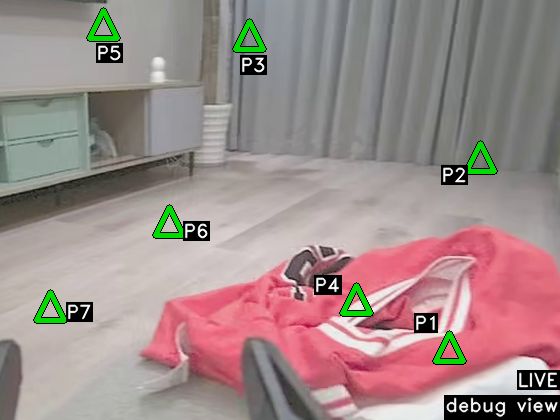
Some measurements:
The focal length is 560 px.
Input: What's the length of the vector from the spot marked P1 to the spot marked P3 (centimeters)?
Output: Straight line: 401 cm.
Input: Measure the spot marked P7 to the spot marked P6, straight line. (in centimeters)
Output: It comes to 92 cm.
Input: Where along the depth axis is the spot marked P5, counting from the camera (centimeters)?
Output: I'd estimate 287 cm.
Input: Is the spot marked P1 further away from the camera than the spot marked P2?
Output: No
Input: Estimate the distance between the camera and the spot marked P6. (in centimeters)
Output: It's roughly 222 cm from the lens.
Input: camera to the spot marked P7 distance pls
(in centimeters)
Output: Looks like 134 cm.
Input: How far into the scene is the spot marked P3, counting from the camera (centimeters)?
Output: That's 413 cm.
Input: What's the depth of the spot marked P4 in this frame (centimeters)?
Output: Maybe 44 cm.
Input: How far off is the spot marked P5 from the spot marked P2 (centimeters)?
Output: About 231 cm apart.
